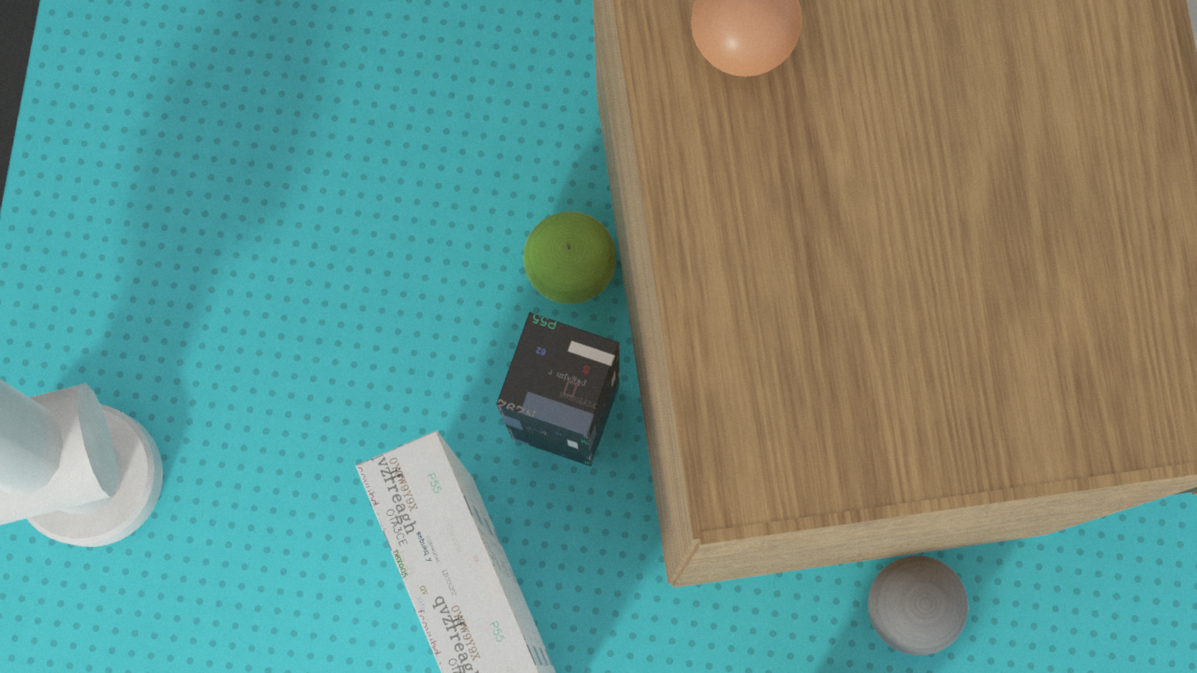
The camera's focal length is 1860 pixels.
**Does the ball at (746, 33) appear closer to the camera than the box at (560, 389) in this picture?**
yes

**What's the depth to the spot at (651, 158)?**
0.97 metres

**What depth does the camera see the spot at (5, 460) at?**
1.18 metres

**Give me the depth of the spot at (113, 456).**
1.33 metres

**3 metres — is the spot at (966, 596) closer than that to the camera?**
yes

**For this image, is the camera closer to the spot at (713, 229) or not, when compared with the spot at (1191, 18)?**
yes

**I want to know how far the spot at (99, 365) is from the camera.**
1.46 metres

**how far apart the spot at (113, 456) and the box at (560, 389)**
0.33 metres

